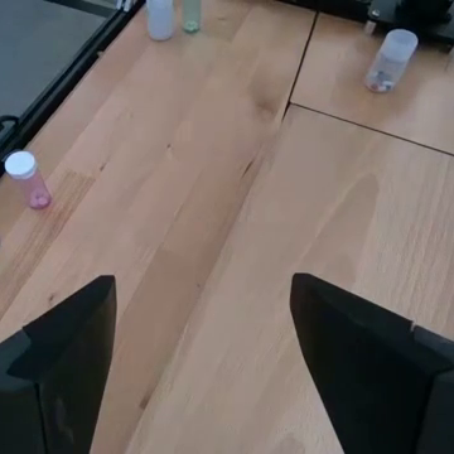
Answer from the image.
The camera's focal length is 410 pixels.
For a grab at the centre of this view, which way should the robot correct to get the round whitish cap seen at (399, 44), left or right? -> Right
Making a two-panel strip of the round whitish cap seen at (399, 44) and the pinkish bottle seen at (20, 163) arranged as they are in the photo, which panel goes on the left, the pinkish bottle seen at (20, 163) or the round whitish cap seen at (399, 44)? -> The pinkish bottle
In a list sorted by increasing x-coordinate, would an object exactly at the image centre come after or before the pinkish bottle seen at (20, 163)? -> After
